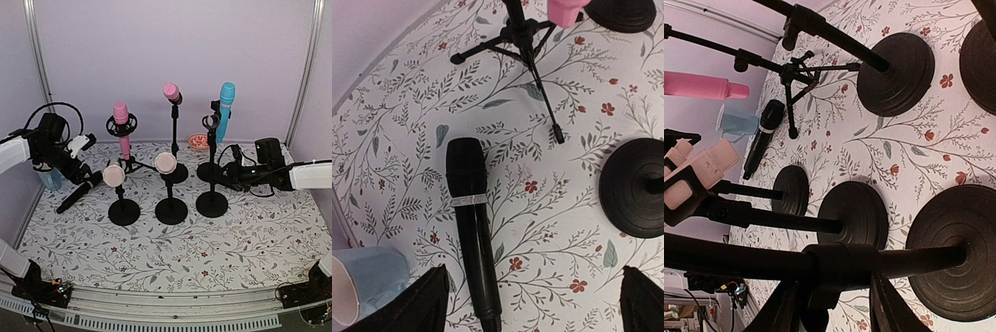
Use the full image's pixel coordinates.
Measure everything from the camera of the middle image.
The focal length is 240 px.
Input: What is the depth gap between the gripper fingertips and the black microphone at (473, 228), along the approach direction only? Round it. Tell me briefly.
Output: That'd be 12 cm.
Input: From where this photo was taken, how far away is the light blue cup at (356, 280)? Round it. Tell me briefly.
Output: Maybe 16 cm.
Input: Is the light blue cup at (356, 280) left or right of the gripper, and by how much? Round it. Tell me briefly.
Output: About 17 cm left, I think.
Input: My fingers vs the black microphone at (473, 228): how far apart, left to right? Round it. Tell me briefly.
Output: Best guess: 6 cm left.
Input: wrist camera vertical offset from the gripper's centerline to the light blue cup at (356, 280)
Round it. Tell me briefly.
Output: Around 8 cm down, I think.
